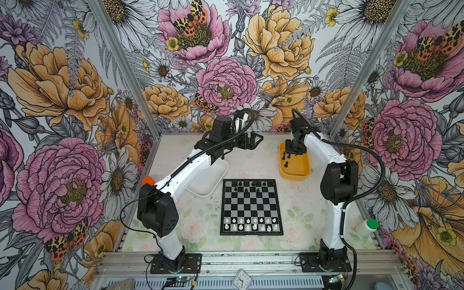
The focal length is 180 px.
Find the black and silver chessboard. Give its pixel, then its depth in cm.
(249, 207), 89.4 cm
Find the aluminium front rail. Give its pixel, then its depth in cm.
(260, 264), 76.0 cm
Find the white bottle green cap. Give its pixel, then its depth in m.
(366, 228), 0.766 m
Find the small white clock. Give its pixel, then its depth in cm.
(242, 281), 69.5 cm
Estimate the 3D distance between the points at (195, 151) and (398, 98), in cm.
86.2
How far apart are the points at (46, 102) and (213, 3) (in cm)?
69.2
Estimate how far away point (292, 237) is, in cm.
82.6
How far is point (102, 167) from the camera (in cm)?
77.2
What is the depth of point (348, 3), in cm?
75.8
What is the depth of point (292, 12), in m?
0.780
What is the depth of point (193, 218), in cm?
87.9
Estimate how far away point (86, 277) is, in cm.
68.4
